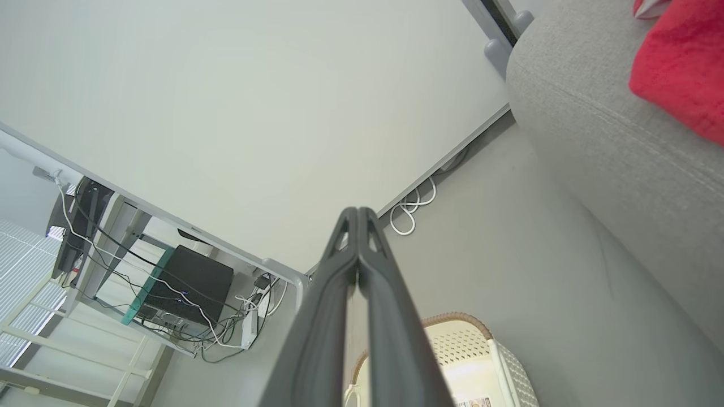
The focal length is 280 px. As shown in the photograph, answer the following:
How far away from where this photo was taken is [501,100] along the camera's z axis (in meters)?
0.717

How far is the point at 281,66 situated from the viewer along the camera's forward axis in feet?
2.086

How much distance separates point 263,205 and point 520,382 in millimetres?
766

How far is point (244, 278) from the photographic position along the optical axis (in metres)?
1.976

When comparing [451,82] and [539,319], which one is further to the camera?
[451,82]

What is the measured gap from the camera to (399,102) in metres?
0.705

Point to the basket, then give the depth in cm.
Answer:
(481, 356), 48.5 cm

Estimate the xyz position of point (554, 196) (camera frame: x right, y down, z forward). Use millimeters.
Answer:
(411, -9, 574)

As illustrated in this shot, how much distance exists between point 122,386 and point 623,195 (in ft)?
10.715

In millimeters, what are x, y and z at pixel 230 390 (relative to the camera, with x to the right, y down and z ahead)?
(-587, 861, 1223)

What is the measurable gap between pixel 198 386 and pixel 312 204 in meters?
1.470

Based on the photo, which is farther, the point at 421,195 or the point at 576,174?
the point at 421,195

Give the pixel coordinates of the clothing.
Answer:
(681,74)

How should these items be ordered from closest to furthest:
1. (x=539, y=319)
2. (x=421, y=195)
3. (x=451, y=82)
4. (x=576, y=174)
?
(x=576, y=174) < (x=539, y=319) < (x=451, y=82) < (x=421, y=195)

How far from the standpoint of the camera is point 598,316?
41.6 cm

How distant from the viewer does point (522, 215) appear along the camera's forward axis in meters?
0.610

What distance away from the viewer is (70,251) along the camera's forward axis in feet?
3.541

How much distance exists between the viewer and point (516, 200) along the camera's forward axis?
0.640 meters

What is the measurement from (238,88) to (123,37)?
25.5 cm
